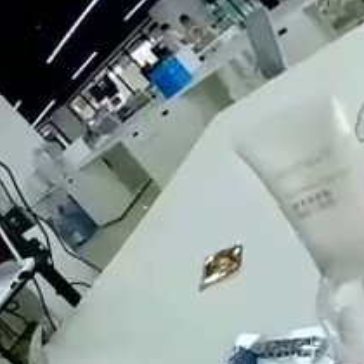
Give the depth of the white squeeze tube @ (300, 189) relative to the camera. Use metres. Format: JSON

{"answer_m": 0.18}

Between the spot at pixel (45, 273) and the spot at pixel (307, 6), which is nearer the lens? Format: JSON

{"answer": "spot at pixel (45, 273)"}

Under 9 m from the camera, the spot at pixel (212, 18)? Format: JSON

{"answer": true}

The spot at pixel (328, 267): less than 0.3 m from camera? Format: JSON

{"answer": true}

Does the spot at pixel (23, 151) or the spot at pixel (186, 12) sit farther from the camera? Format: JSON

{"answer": "spot at pixel (186, 12)"}

